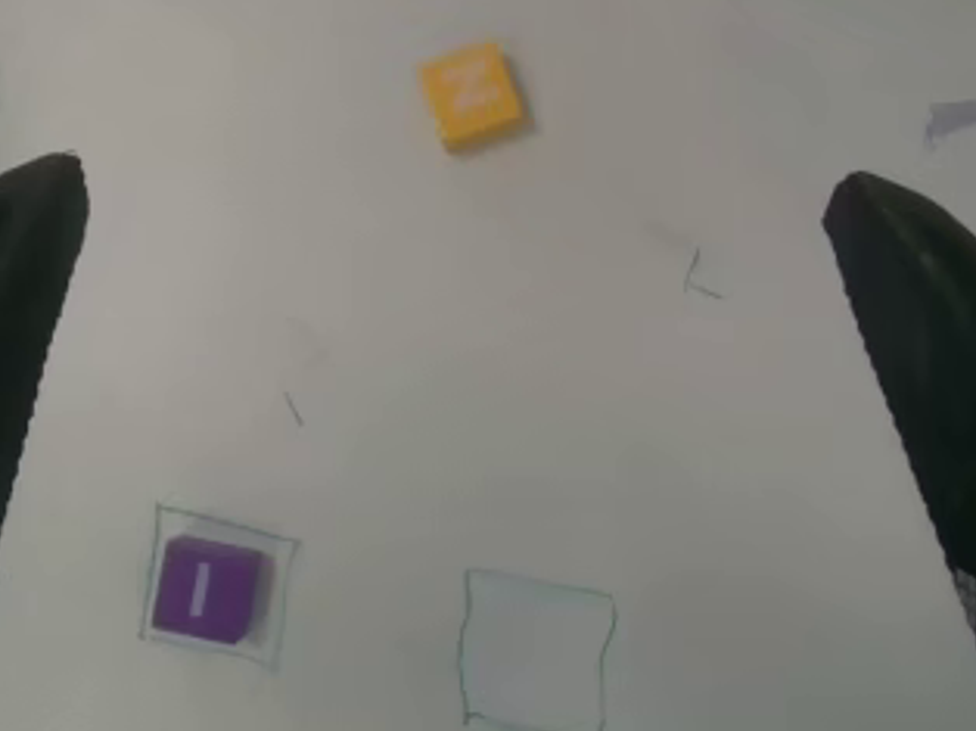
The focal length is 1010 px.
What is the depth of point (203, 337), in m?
0.365
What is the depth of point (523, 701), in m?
0.332
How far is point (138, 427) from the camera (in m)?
0.362
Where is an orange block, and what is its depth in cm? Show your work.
Position in the image: (464, 79)
Edges: (457, 51), (488, 139)
Span in the image = √((488 − 457)² + (139 − 51)²) = 93 px
Actual span ≈ 3.3 cm
Depth = focal length × actual span ÷ span in the image = 1010 × 3.3 ÷ 93 = 35.8 cm
